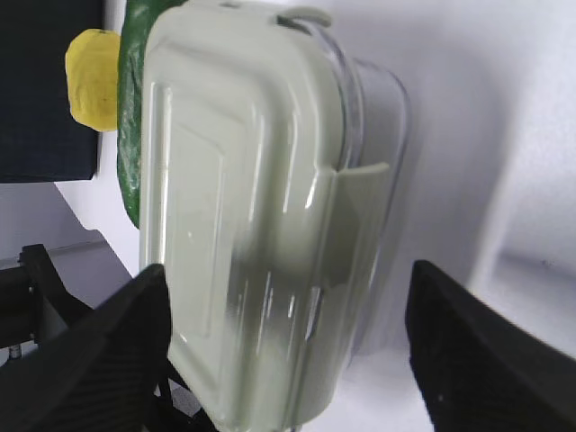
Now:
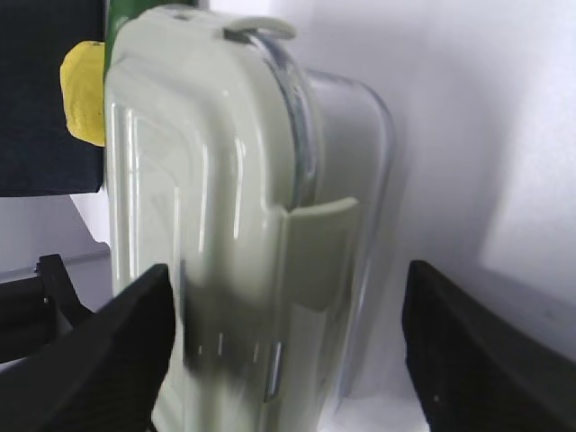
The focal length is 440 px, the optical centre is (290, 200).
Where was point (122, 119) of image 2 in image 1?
[162, 97]
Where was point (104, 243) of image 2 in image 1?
[96, 231]
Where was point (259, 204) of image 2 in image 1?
[312, 166]
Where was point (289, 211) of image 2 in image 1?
[337, 171]
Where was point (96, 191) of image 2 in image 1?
[89, 178]
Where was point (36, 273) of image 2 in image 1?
[19, 262]
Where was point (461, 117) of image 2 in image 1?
[471, 98]
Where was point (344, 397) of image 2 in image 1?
[354, 354]
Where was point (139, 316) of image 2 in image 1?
on the gripper
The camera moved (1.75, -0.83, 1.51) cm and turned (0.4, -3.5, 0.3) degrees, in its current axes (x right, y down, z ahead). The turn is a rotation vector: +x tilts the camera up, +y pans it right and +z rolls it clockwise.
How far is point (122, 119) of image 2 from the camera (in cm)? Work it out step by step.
In image 1: (162, 97)
Lens distortion: small
Without the rotation = (162, 97) rotated by (-0.4, 3.5, -0.3) degrees = (190, 102)
Disparity in x = 190 − 122 = 68 px
Pixels from centre = 190 − 290 = -100 px
Depth = (focal length × move right − pixels from centre × move ahead) ÷ disparity = (440 × 1.75 − (-100) × 1.51) ÷ 68 = (770 − (-151)) ÷ 68 = 921 ÷ 68 = 13.5 cm
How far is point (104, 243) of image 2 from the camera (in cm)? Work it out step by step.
In image 1: (96, 231)
Lens distortion: small
Without the rotation = (96, 231) rotated by (-0.4, 3.5, -0.3) degrees = (127, 234)
Disparity in x = 127 − 104 = 23 px
Pixels from centre = 127 − 290 = -163 px
Depth = (focal length × move right − pixels from centre × move ahead) ÷ disparity = (440 × 1.75 − (-163) × 1.51) ÷ 23 = (770 − (-246.13)) ÷ 23 = 1016.13 ÷ 23 = 44.2 cm
